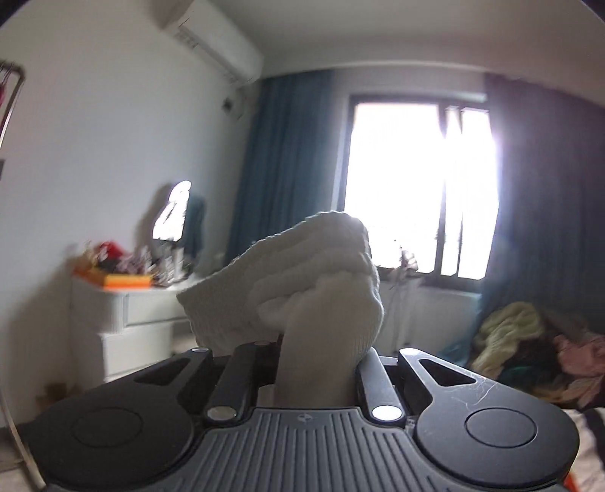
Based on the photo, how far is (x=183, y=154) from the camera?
1697 mm

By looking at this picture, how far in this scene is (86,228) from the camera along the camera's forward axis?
1.152 meters

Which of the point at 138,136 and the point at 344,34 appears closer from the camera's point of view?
the point at 138,136

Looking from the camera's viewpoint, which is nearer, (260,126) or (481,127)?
(481,127)

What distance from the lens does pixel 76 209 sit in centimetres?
108.0

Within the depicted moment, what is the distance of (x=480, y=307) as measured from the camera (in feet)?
4.845

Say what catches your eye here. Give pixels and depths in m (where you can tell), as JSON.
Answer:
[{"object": "white knitted garment", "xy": [302, 280]}, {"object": "window", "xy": [416, 181]}, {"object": "white dresser", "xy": [128, 322], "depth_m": 1.003}]

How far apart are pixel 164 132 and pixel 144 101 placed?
265 mm

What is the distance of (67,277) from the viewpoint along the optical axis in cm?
105.0

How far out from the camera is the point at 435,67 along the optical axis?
174.6 centimetres

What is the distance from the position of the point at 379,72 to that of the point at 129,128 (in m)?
1.976

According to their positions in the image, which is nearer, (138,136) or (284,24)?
(138,136)

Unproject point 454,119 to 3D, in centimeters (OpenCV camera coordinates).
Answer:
(115.5, -112.7, 180.0)

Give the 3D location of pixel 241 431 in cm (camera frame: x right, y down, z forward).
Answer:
(-1.5, 3.8, 5.4)

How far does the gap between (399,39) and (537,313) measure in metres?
2.224

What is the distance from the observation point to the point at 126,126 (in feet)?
4.092

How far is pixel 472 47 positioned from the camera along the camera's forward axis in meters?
1.459

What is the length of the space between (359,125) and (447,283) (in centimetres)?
142.6
